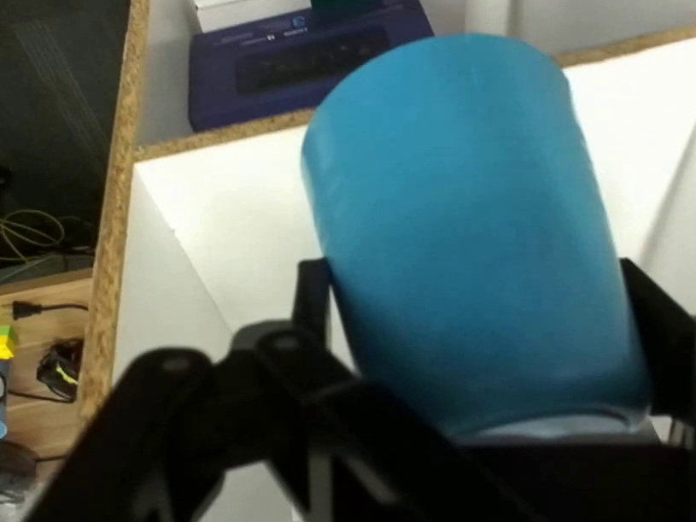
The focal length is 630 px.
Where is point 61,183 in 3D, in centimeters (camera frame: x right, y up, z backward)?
(-55.1, 14.9, -122.4)

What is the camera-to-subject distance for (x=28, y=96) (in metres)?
1.101

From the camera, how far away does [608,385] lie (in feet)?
0.392

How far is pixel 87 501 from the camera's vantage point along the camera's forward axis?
0.265 feet

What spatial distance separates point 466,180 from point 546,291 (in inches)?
1.13

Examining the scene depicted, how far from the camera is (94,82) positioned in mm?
1091

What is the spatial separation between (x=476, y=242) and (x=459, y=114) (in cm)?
3.1

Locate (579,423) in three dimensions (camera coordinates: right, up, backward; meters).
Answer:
(0.045, -0.031, -0.119)

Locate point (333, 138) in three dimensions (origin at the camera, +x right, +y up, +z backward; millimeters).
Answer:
(-3, 30, -154)

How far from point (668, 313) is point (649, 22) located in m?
0.259

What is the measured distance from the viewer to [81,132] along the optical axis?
115.3cm

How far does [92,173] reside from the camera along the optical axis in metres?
1.212

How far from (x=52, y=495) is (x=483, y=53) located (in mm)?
126

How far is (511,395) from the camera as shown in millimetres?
118

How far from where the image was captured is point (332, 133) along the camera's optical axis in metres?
0.155

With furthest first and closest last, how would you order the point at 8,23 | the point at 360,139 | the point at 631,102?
the point at 8,23, the point at 631,102, the point at 360,139

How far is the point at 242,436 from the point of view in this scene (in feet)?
0.354

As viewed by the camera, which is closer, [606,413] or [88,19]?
[606,413]

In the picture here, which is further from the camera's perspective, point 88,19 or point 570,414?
point 88,19

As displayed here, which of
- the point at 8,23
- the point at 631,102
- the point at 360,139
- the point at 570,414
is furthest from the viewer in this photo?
the point at 8,23

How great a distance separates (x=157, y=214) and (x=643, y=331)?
23.6 centimetres

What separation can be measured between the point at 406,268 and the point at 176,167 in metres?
0.194

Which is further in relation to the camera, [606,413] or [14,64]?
[14,64]
